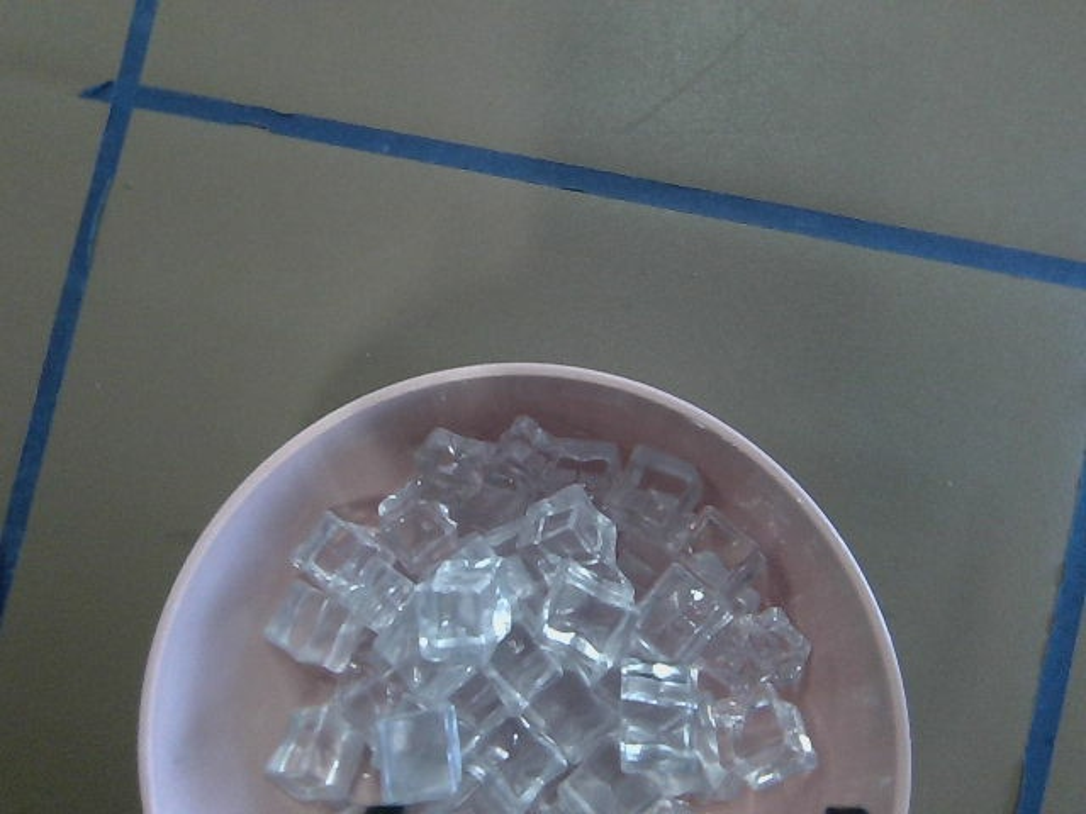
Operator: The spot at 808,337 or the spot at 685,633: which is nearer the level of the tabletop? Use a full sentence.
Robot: Of the spot at 808,337 and the spot at 685,633, the spot at 808,337 is lower.
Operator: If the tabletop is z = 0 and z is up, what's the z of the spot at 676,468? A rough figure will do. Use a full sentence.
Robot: Relative to the tabletop, the height of the spot at 676,468 is 5 centimeters.
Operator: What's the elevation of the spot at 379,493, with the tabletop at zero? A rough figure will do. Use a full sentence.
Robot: The spot at 379,493 is 4 centimeters above the tabletop.
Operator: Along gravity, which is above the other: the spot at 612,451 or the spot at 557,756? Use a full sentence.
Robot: Of the spot at 612,451 and the spot at 557,756, the spot at 557,756 is higher.
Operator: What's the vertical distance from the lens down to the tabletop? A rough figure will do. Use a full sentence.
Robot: The camera is 31 centimeters above the tabletop.
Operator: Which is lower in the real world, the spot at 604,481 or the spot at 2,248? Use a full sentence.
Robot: Of the spot at 604,481 and the spot at 2,248, the spot at 2,248 is lower.
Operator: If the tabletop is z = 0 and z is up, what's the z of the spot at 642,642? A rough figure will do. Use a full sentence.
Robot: Relative to the tabletop, the height of the spot at 642,642 is 6 centimeters.
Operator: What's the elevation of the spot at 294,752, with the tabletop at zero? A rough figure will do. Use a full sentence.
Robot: Relative to the tabletop, the height of the spot at 294,752 is 5 centimeters.
